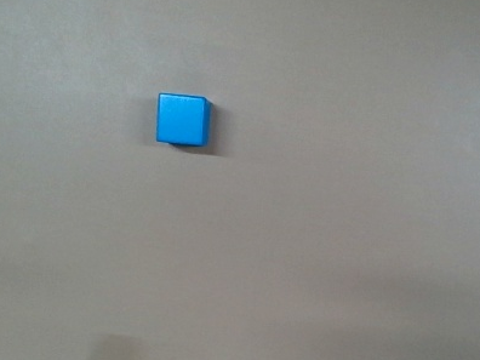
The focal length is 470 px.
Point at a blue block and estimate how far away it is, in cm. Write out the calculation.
Position in the image: (182, 119)
Edge pixels: (157, 117), (210, 122)
Span in the image = √((210 - 157)² + (122 - 117)²) = 53 px
Real span ≈ 5.5 cm
Distance from the camera = focal length · real span / span in the image = 470 · 5.5 / 53 = 48.8 cm
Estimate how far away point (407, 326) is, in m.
0.58
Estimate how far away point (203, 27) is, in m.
0.52
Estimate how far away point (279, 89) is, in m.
0.53
